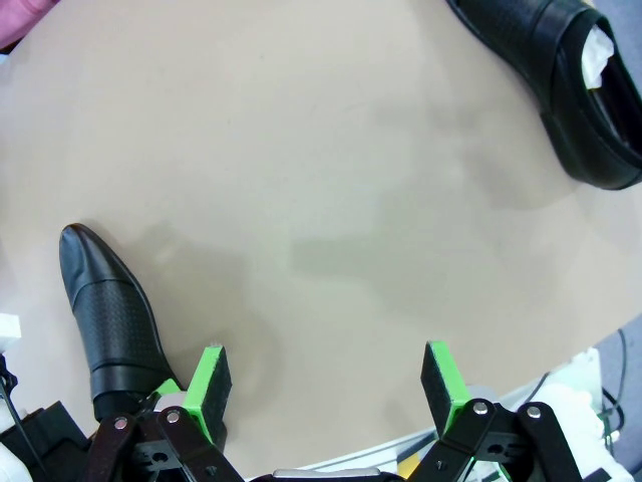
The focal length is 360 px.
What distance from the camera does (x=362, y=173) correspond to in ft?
0.930

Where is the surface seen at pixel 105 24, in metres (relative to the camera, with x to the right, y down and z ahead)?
(-0.217, -0.225, 0.272)

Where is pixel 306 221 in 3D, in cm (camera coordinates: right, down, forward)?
(-1.2, -2.2, 29.5)

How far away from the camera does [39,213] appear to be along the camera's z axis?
318 millimetres

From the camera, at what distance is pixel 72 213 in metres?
0.314

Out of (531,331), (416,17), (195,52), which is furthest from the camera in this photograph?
(531,331)

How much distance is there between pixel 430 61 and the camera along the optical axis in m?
0.260

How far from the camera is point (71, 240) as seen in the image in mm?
293

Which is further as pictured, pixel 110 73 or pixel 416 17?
pixel 110 73

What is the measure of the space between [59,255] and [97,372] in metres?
0.130

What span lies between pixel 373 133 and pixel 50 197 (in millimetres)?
336

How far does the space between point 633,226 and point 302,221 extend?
0.326 metres

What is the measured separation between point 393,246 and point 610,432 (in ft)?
1.442

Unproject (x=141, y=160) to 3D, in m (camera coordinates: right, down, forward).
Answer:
(-0.162, -0.080, 0.297)

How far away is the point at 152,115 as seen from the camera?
28.8 centimetres

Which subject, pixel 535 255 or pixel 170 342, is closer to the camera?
pixel 535 255

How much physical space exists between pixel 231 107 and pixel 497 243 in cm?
25.0

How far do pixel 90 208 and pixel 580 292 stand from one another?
0.483 meters

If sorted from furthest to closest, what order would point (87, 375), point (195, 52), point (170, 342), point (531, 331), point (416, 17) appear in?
1. point (87, 375)
2. point (170, 342)
3. point (531, 331)
4. point (195, 52)
5. point (416, 17)

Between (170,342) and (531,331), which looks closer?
(531,331)

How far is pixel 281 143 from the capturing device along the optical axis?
28.4 centimetres

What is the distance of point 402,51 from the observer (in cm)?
26.0

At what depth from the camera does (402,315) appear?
0.304 m
